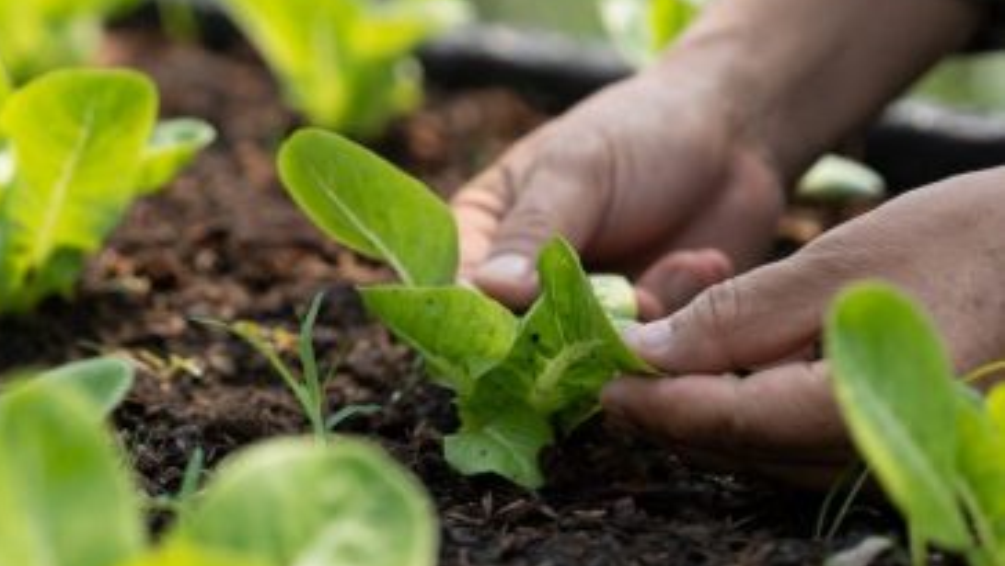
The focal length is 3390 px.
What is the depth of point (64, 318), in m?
1.168
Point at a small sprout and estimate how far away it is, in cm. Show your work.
Position in the image: (462, 318)
Endpoints: (294, 136), (578, 423)
Apparent size = √((578 − 294)² + (423 − 136)²) = 404 px
Physical size ≈ 11.8 cm
Distance from the camera = focal length × physical size ÷ apparent size = 3390 × 11.8 ÷ 404 = 99.0 cm
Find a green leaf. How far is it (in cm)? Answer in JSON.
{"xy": [51, 537], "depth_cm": 79.1}
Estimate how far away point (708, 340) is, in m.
0.969
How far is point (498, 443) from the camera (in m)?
0.991
